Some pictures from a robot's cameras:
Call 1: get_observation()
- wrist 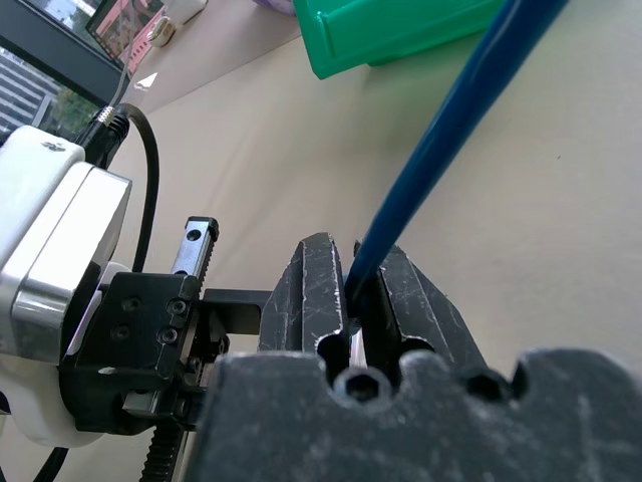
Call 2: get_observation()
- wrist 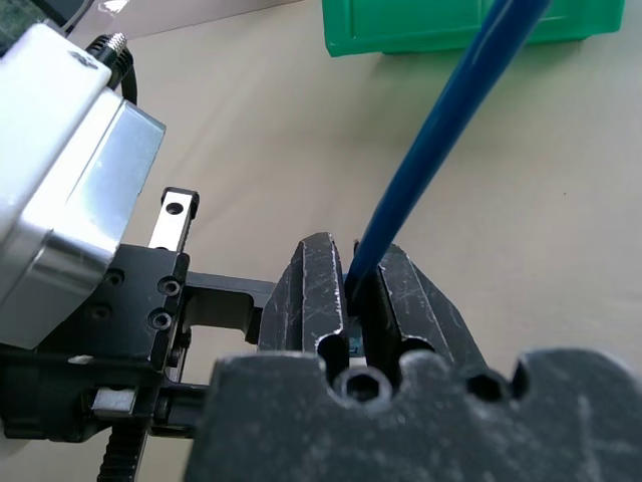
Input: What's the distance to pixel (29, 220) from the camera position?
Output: 2.5 in.
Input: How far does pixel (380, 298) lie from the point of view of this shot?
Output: 2.9 in.
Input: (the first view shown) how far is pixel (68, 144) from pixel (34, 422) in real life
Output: 3.2 in.
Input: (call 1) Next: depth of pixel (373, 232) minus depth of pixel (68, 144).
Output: -1.2 in.
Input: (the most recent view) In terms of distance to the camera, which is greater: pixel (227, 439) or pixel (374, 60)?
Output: Pixel (374, 60).
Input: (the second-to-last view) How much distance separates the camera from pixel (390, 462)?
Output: 1.6 in.
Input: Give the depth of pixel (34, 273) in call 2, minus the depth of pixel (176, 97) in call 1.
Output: -16.1 in.
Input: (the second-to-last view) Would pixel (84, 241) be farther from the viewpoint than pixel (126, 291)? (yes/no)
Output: No.
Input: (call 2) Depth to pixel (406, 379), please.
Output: 2.0 in.
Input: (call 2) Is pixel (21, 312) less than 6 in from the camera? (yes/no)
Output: Yes.
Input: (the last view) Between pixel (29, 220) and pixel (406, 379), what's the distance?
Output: 2.5 in.
